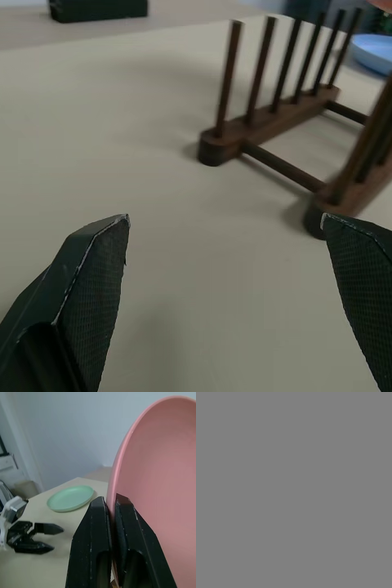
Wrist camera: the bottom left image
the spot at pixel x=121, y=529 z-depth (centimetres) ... 6.7
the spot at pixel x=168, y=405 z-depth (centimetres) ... 11.7
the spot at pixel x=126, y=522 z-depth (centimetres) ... 6.8
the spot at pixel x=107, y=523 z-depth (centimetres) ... 6.8
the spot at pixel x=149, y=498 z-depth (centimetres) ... 12.8
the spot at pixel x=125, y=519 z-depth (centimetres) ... 6.9
